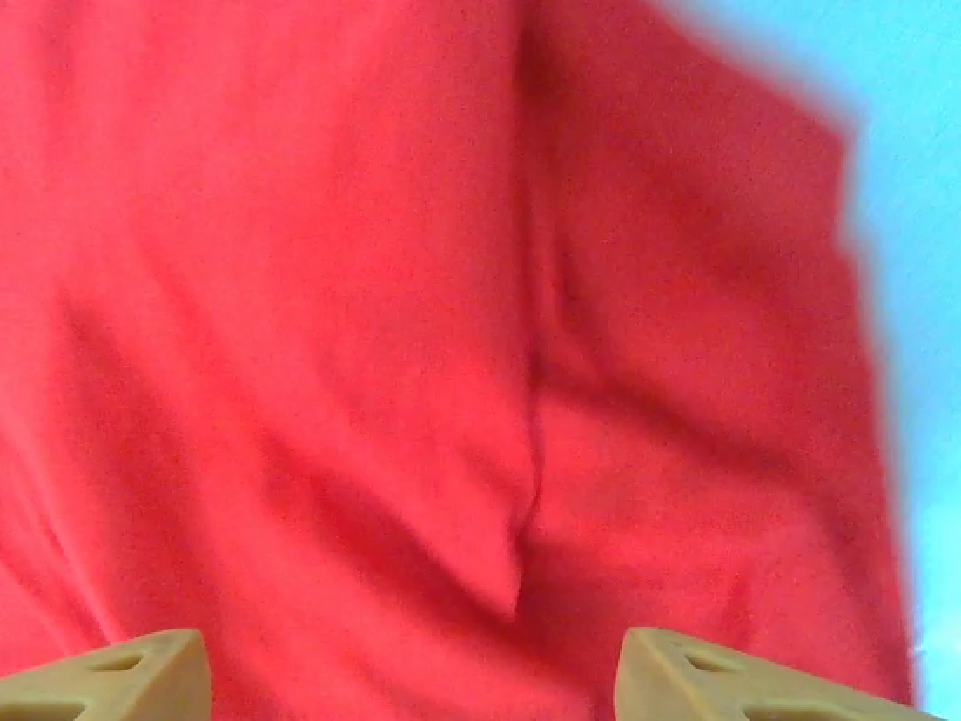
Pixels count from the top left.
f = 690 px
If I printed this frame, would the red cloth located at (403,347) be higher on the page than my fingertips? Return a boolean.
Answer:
True
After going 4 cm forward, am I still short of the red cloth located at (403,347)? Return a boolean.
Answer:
True
